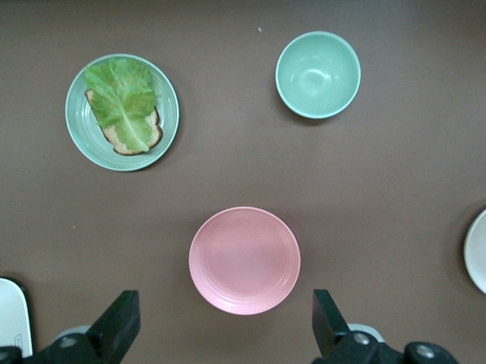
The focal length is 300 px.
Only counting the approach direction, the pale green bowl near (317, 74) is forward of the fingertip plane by 0.361 m.
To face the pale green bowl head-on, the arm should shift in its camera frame up.
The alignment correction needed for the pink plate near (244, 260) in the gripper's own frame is 0.009 m right and 0.111 m down.
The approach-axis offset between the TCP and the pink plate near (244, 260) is 0.375 m.
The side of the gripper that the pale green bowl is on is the right.
